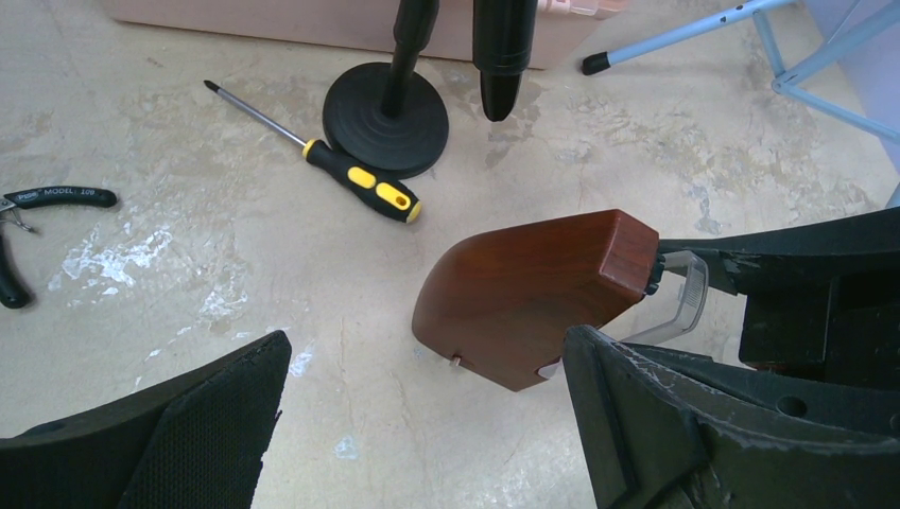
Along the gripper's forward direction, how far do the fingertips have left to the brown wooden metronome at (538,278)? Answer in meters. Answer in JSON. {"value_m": 0.064}
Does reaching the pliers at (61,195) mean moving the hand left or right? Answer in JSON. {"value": "left"}
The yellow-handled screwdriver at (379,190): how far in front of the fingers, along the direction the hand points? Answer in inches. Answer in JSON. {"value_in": 7.8}
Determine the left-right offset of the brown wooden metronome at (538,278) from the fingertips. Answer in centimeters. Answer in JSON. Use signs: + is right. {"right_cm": 4.8}
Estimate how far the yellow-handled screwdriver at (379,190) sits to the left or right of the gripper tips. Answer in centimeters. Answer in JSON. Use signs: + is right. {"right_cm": -5.2}
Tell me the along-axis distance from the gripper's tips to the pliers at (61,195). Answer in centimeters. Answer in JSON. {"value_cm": 15.8}
